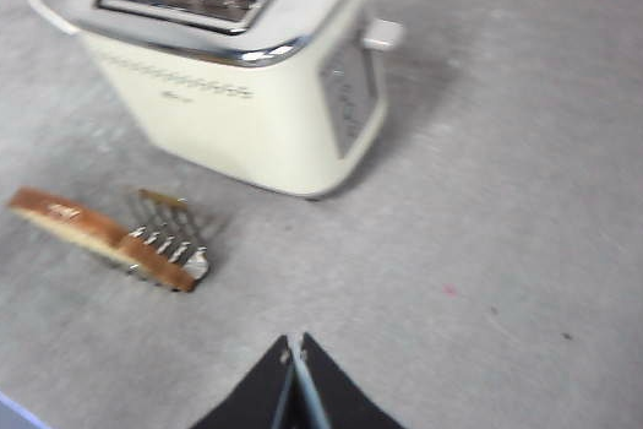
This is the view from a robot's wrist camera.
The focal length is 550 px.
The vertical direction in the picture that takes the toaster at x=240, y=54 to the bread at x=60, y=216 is down.
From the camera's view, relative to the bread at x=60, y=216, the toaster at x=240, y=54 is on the right.
